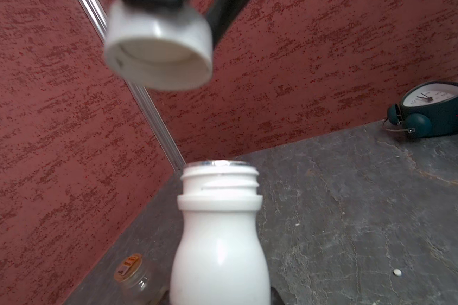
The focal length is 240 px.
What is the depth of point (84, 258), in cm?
53.3
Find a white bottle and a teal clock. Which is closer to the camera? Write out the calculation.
White bottle: at (220, 292), depth: about 6.8 cm
Teal clock: at (434, 112), depth: about 35.7 cm
Comparison: 6.8 < 35.7
Closer: white bottle
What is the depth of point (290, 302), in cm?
26.6
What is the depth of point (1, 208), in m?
0.427
